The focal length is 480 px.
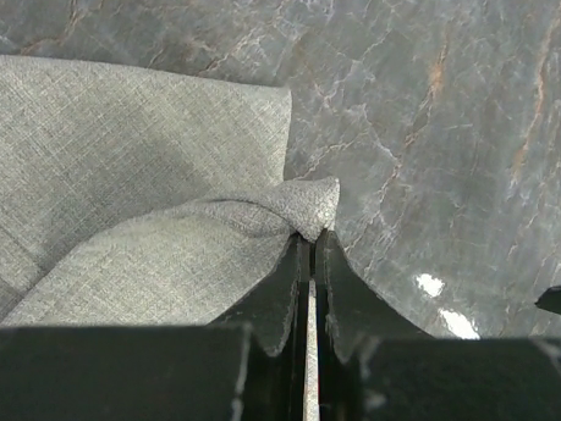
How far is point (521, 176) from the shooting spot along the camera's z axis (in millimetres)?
335

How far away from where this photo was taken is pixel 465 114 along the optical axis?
0.989 ft

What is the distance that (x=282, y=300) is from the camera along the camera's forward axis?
3.61 inches

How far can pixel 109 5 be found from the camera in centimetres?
19.4

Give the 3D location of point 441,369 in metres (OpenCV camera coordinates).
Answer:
(0.011, 0.011, 0.032)

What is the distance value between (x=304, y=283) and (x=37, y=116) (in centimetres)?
13.0

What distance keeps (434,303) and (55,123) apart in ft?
0.770

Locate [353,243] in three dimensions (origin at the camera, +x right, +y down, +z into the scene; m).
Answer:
(0.041, 0.018, 0.265)

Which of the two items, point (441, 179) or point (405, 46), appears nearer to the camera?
point (405, 46)

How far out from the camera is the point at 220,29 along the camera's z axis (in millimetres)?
218

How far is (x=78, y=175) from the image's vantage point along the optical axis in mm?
190

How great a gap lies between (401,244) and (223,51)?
0.150 m

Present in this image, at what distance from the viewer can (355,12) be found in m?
0.253

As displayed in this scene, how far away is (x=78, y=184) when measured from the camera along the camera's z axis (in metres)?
0.190

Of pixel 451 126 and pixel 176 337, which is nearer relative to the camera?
pixel 176 337

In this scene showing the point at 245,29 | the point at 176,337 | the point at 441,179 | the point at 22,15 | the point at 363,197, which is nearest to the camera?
the point at 176,337

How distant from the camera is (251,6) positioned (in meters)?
0.224

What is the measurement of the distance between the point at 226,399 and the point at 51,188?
0.175 meters

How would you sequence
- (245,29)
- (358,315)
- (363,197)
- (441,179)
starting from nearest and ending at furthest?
(358,315) → (245,29) → (363,197) → (441,179)

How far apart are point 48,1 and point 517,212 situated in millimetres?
313

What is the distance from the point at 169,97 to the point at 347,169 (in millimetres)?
105

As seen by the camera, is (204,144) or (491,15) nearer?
(204,144)

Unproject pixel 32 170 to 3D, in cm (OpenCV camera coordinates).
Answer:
(-9.0, -1.5, 18.2)
